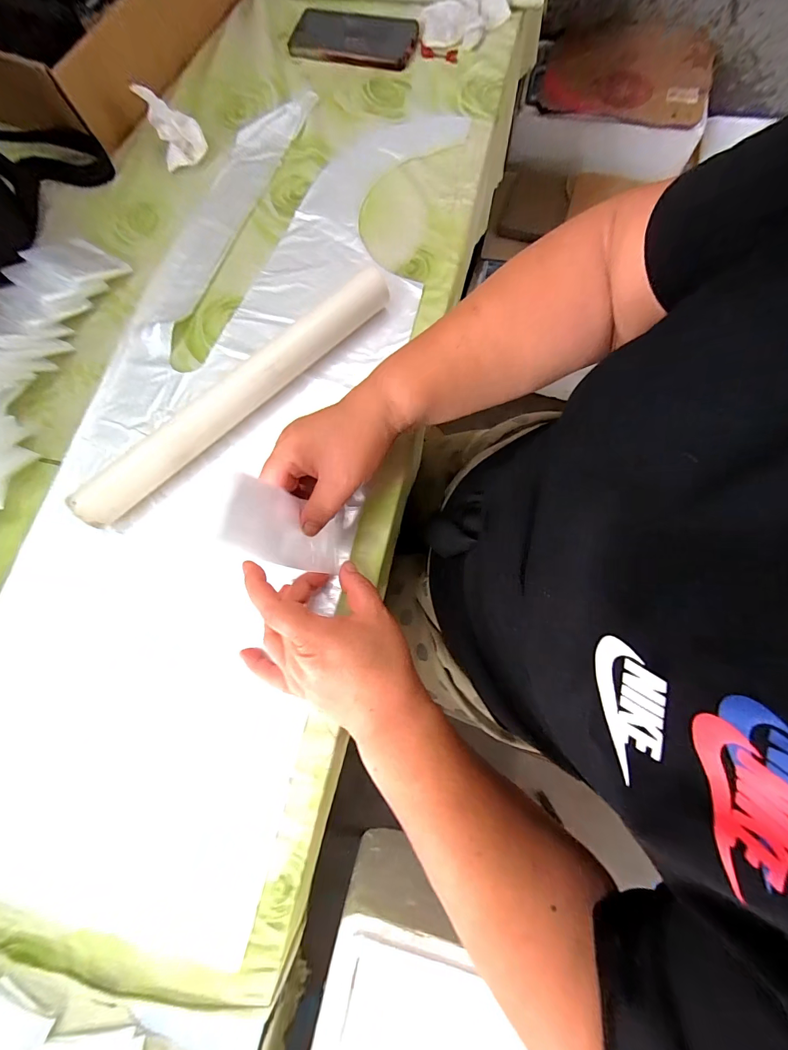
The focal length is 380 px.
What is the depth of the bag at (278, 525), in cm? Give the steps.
Edges: (226, 505), (341, 555)
True size ≈ 9.7 cm
Size in the image = √((341 - 226)² + (555 - 505)²) = 125 px
Distance from the camera = focal length × true size / size in the image = 380 × 9.7 / 125 = 29.5 cm
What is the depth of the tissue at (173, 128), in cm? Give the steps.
Edges: (136, 83), (177, 171)
True size ≈ 11.2 cm
Size in the image = √((177 - 136)² + (171 - 83)²) = 97 px
Distance from the camera = focal length × true size / size in the image = 380 × 11.2 / 97 = 43.9 cm
